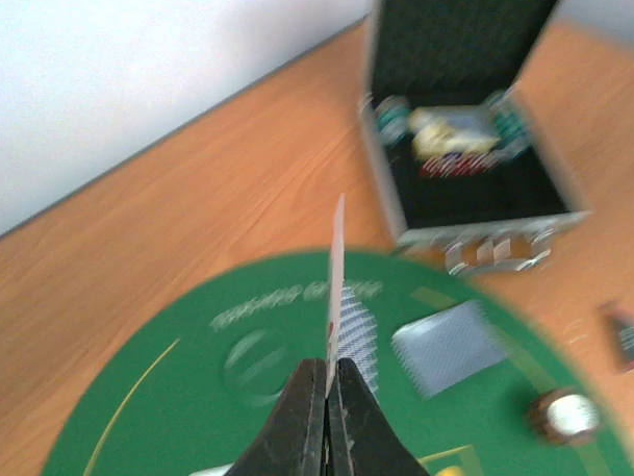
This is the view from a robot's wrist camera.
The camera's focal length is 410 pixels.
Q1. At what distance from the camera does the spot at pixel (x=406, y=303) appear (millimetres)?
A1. 406 millimetres

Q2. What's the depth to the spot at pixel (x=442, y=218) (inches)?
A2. 17 inches

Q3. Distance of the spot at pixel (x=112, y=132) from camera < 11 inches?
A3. No

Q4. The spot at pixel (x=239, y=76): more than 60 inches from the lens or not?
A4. No

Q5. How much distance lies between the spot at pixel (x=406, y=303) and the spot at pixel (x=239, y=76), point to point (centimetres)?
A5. 39 centimetres

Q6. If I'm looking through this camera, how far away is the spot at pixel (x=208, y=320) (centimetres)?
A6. 40 centimetres

